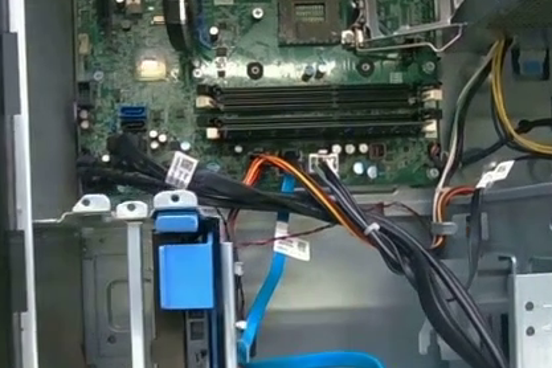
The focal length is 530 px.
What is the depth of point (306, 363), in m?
0.25
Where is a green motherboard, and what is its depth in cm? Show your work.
Location: (262, 76)
Endpoints: (77, 47), (428, 47)
Apparent span = 428 - 77 = 351 px
Physical span ≈ 23.6 cm
Depth = focal length · physical span / apparent span = 530 · 23.6 / 351 = 35.6 cm
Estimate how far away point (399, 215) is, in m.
0.37
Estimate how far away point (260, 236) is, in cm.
36.1
